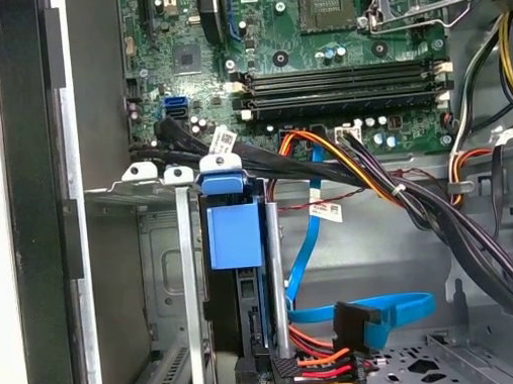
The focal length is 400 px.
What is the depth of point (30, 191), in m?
0.15
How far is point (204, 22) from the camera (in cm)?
25.3
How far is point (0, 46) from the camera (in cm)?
15.3
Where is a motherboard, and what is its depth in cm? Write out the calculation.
Pixel: (257, 56)
Edge pixels: (124, 65), (448, 65)
Size in pixels = 448 − 124 = 324 px
True size ≈ 23.9 cm
Distance = focal length × true size ÷ size in pixels = 400 × 23.9 ÷ 324 = 29.5 cm
